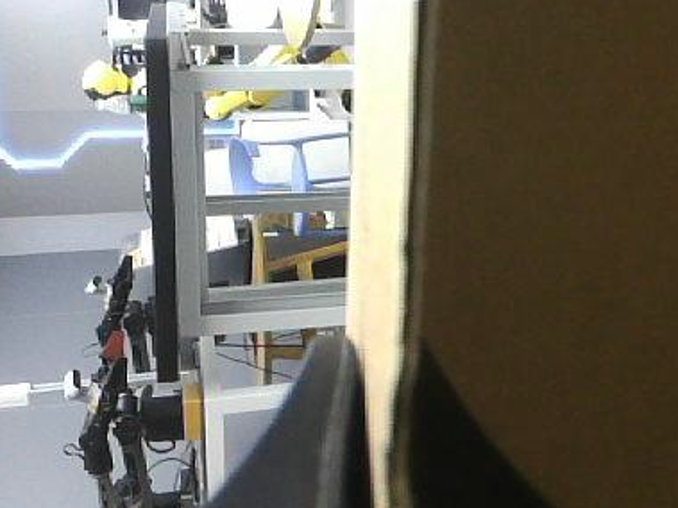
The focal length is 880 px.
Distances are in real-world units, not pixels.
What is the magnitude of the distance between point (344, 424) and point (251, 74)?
1895 mm

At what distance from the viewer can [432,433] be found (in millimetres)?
91

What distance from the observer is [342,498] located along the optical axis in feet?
0.271

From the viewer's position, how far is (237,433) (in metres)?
2.188

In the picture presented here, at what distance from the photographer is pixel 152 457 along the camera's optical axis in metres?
2.392

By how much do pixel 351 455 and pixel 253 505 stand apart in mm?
17

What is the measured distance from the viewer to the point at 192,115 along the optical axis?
1.920 metres

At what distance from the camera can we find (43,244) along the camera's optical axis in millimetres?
5773

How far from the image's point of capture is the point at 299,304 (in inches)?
87.69

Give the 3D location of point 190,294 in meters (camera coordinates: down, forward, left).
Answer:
(0.090, 2.053, 0.339)

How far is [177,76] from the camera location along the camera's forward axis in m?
1.860

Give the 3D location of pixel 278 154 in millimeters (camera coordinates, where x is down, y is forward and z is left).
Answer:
(-509, 4508, 312)

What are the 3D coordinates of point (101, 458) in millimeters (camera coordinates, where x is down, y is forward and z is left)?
(449, 2039, 524)

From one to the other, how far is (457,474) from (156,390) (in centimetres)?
217.8

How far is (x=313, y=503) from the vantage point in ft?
0.261
